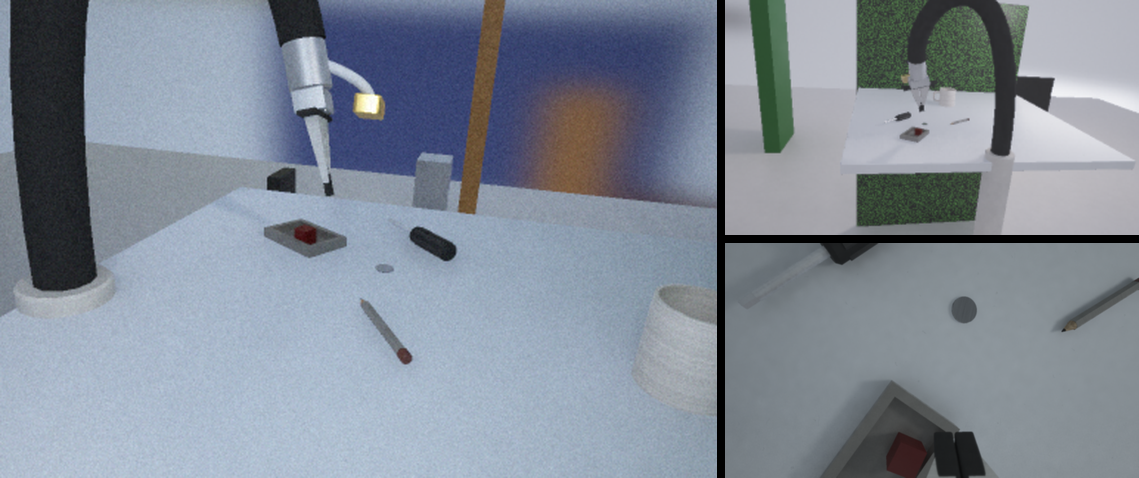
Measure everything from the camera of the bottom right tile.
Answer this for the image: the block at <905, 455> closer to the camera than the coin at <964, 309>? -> Yes
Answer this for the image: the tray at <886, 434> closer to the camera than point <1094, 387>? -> Yes
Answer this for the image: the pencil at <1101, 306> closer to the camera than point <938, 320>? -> No
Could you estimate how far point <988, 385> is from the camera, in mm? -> 191 millimetres
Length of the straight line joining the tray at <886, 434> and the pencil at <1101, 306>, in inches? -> 9 inches
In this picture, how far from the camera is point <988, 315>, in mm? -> 189 millimetres
